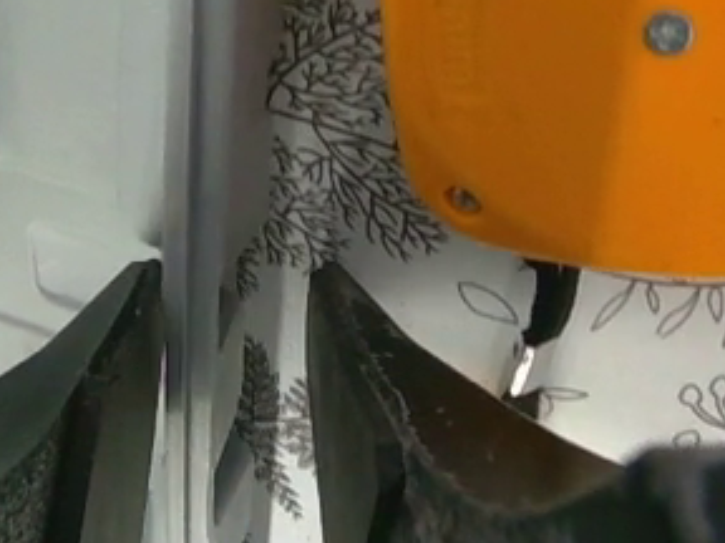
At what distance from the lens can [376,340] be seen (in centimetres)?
11.1

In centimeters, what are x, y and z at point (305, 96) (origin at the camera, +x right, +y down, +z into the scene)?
(-0.8, -2.5, 13.8)

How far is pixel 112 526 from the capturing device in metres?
0.092

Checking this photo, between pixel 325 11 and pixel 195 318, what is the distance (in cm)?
4.6

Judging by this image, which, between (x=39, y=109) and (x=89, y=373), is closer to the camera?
(x=89, y=373)

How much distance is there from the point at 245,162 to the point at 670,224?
55 mm

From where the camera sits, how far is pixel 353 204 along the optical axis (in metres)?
0.144

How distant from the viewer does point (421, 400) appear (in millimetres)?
94

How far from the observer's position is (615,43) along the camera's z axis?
0.324ft

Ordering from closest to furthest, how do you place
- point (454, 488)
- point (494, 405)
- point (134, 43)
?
point (454, 488) → point (494, 405) → point (134, 43)

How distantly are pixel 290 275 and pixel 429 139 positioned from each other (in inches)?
1.93

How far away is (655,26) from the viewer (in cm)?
9.7

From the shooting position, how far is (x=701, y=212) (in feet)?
0.344

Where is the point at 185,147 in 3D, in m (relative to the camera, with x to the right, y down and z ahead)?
(-0.023, -0.016, 0.123)

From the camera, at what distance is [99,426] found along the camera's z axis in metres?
0.087

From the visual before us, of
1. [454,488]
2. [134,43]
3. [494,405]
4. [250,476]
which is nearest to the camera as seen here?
[454,488]

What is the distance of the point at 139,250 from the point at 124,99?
2.6 centimetres

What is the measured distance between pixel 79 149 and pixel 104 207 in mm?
10

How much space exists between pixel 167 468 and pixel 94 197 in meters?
0.043

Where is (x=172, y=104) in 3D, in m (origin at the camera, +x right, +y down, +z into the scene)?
(-0.024, -0.021, 0.121)

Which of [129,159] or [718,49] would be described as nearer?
[718,49]

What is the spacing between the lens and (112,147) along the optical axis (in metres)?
0.143

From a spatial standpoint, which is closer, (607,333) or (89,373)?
(89,373)
